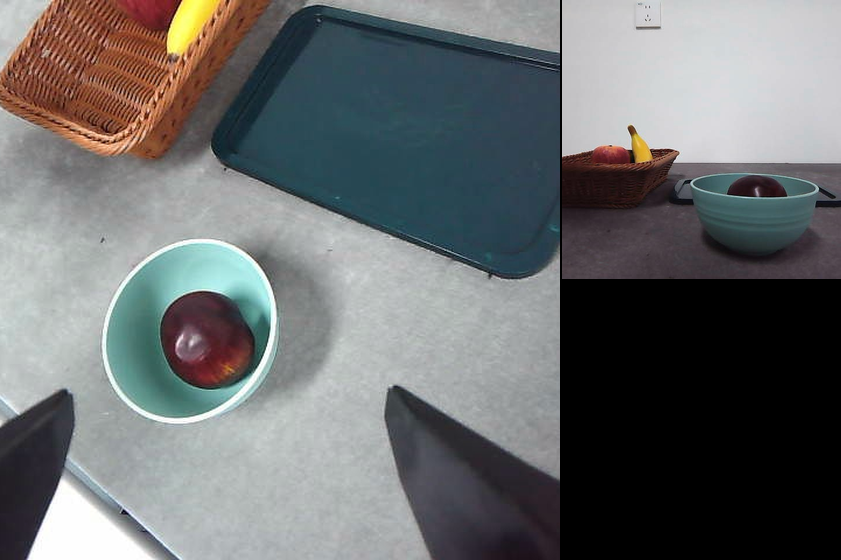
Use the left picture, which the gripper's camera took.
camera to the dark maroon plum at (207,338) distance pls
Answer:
It's about 324 millimetres away.
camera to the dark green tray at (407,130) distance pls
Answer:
It's about 384 millimetres away.
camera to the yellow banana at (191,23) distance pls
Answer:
It's about 434 millimetres away.
